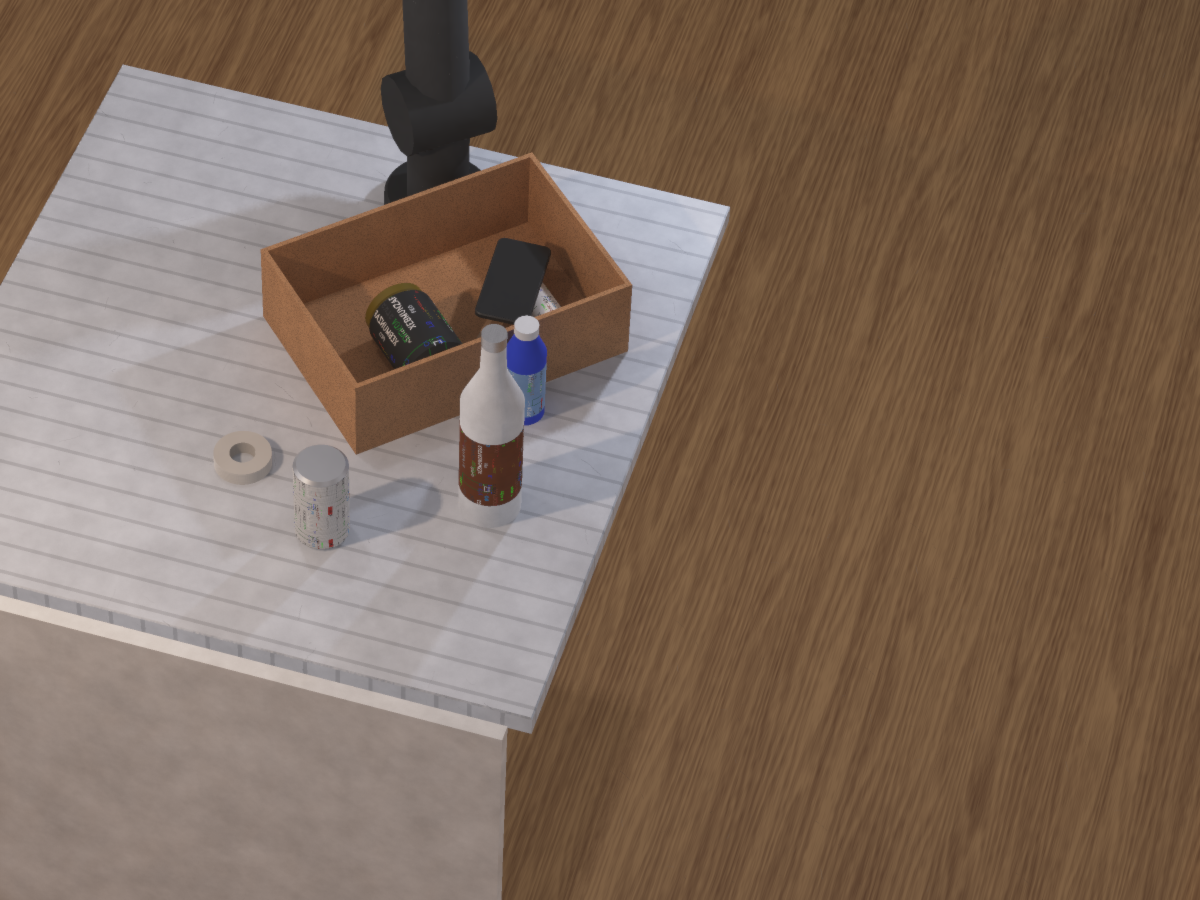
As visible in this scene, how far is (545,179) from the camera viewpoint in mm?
4911

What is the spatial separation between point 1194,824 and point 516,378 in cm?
130.0

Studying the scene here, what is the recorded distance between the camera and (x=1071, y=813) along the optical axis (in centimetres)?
541.5

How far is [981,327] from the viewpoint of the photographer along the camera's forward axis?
19.760 feet

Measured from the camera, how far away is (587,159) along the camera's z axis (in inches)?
245.40

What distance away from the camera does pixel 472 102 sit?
4.85 meters

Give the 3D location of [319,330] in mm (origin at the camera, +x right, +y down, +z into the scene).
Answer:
(-339, -145, 4719)

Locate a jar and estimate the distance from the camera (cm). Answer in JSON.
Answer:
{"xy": [408, 325], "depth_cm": 477.6}

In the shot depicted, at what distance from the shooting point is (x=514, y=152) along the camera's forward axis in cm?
623.7

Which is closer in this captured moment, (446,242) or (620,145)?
(446,242)

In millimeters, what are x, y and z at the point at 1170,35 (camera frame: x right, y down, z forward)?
(948, -689, 6481)

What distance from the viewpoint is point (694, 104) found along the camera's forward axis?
20.758 feet

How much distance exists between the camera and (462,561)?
15.238 feet

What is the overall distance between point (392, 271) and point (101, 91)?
148.8 cm

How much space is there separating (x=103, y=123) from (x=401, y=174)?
1.352ft

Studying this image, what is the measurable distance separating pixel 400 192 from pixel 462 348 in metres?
0.37

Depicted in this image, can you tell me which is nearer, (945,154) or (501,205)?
(501,205)
